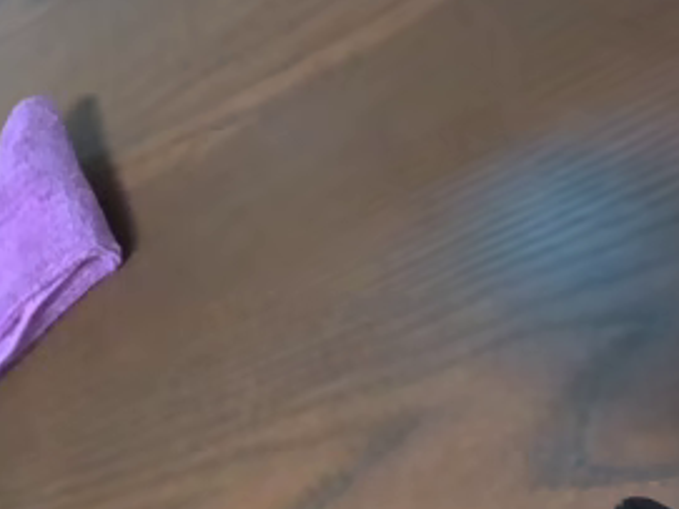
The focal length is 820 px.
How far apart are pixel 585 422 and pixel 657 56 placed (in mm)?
143

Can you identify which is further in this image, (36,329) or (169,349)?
(36,329)

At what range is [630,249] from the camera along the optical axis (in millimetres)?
301

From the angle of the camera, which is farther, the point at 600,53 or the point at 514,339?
the point at 600,53

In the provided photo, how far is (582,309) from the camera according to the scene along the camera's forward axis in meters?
0.299

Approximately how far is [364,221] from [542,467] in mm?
126

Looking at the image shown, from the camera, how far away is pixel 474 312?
12.45 inches

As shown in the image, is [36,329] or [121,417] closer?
[121,417]

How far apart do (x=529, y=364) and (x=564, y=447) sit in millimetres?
31

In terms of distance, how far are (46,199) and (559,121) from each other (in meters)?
0.262

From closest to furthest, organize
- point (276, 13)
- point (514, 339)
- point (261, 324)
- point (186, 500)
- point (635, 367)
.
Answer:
point (635, 367) < point (514, 339) < point (186, 500) < point (261, 324) < point (276, 13)

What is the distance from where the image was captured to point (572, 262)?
309mm

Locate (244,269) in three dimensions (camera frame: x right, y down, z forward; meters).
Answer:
(-0.045, 0.007, 0.376)

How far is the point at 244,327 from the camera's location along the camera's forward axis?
0.361 metres

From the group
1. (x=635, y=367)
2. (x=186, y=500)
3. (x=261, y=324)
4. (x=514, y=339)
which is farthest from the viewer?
(x=261, y=324)

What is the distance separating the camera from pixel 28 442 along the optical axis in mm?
391

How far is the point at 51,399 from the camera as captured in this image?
39.7cm

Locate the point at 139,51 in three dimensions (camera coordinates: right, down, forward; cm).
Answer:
(-12.5, -12.7, 49.4)

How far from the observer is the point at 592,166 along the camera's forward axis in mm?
321

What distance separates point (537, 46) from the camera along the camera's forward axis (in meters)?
0.357

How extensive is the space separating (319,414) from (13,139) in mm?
264

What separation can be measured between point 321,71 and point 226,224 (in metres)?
0.091

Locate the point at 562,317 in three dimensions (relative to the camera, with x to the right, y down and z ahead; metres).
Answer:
(0.076, 0.022, 0.301)
